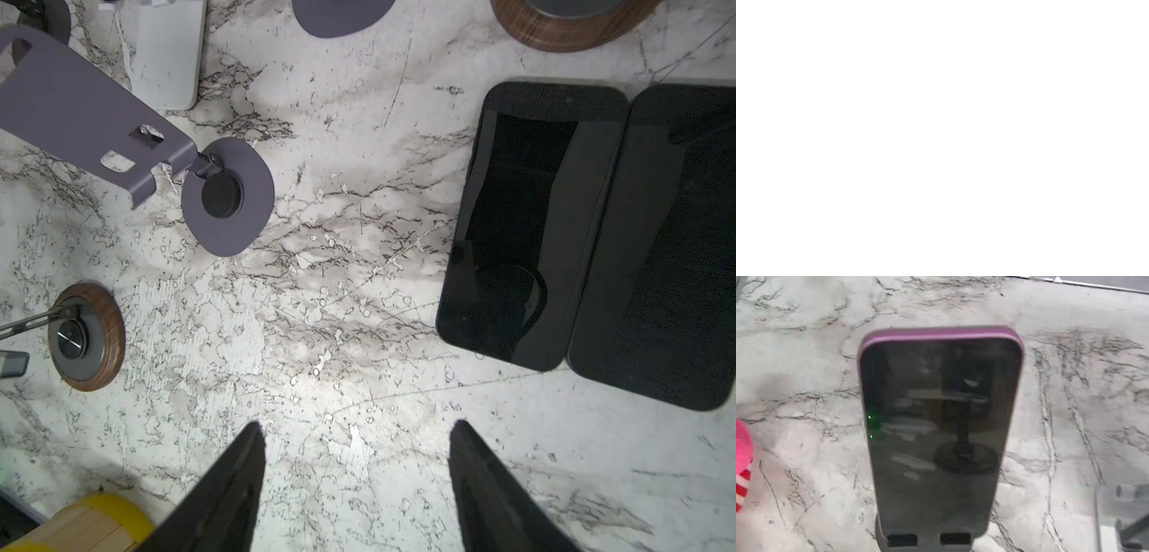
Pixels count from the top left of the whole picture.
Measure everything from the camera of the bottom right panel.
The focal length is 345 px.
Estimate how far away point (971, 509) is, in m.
0.211
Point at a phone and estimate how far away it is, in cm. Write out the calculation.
Position in the image: (938, 429)
Opposite edges: (869, 456), (1004, 452)
Size in the image = √((1004 - 869)² + (456 - 452)²) = 135 px
True size ≈ 7.0 cm
Distance = focal length × true size / size in the image = 345 × 7.0 / 135 = 17.9 cm
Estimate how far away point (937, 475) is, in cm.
19.2
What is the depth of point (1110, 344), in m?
0.351
